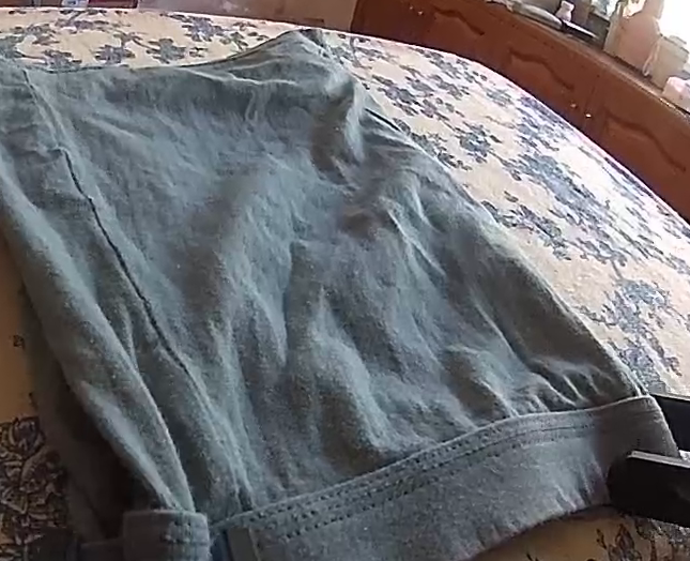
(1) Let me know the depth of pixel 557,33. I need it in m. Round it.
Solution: 1.70 m
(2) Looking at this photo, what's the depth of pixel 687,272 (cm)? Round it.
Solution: 39 cm
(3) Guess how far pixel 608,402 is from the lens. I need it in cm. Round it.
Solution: 20 cm
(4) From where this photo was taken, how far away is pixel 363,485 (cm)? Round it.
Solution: 14 cm
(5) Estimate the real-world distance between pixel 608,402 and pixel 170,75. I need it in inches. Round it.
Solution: 9 in
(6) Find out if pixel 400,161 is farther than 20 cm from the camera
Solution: yes
